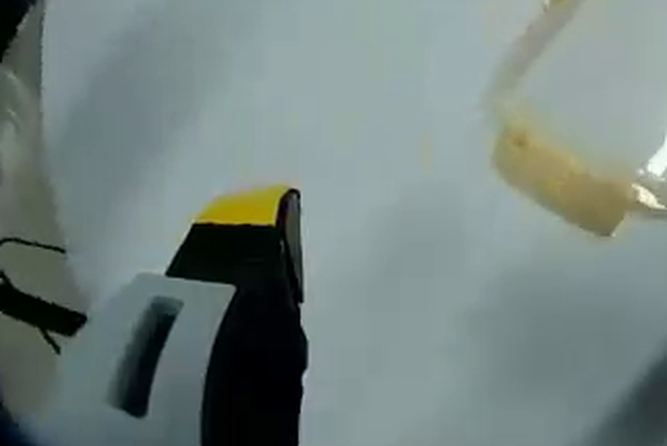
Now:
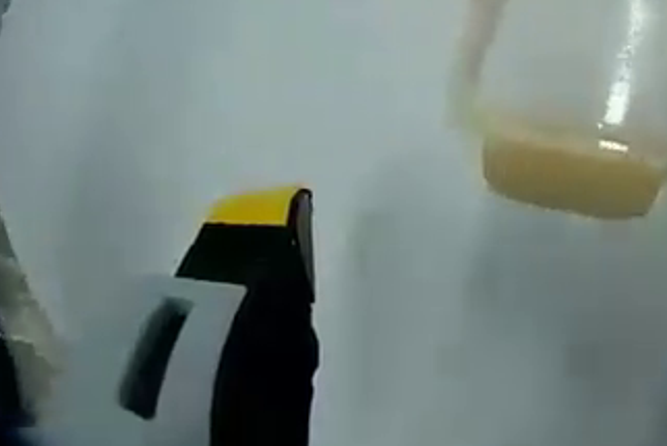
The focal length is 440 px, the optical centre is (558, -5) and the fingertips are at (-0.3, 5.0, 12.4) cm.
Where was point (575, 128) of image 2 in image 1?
[584, 143]
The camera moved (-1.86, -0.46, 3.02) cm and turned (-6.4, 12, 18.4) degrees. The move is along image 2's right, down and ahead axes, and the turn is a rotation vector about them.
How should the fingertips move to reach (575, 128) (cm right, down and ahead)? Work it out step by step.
Match in image 1: (584, 143)
Lens distortion: small
With the camera's turn undone = (584, 143) rotated by (6.4, -12, -18.4) degrees = (530, 90)
Disparity in x = 530 − 575 = -45 px
Pixels from centre = 530 − 558 = -28 px
Depth = (focal length × move right − pixels from centre × move ahead) / disparity = (440 × (-1.86) − (-28) × 3.02) / (-45) = (-818.4 − (-84.56)) / (-45) = -733.84 / (-45) = 16.3 cm
Right of the camera ≈ 0.7 cm
Down from the camera ≈ 5.1 cm
From the fingertips = (right, down, depth) − fingertips = (0.7, 5.1, 16.3) − (-0.3, 5.0, 12.4) = (1.0, 0.1, 3.9) cm
If I closed now, would that point be between the fingertips? no
